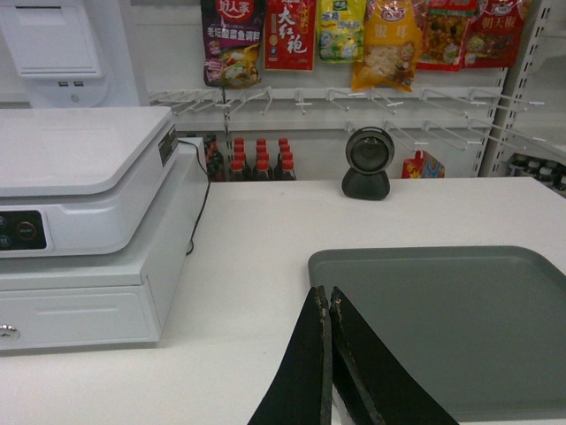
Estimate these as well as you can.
In this picture, how far from the camera is the white cash register at [80, 212]? Use millimetres. Format: JSON
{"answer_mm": 310}
Can you tell how much farther the camera is from the spot at pixel [498, 98] than from the spot at pixel [19, 68]? Use millimetres. Format: JSON
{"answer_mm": 599}
Looking at this photo, what's the depth of the spot at pixel [194, 334]? Use millimetres. Format: JSON
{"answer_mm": 409}
Can you tell how far the spot at pixel [312, 116] is from the camera? Use millimetres. Format: JSON
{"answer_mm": 1132}
What's the distance between the spot at pixel [486, 117] and the white cash register at [80, 212]? Use millimetres. Format: JSON
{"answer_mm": 1243}
please estimate depth for the spot at pixel [486, 117]
Use millimetres. Format: JSON
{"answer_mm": 1180}
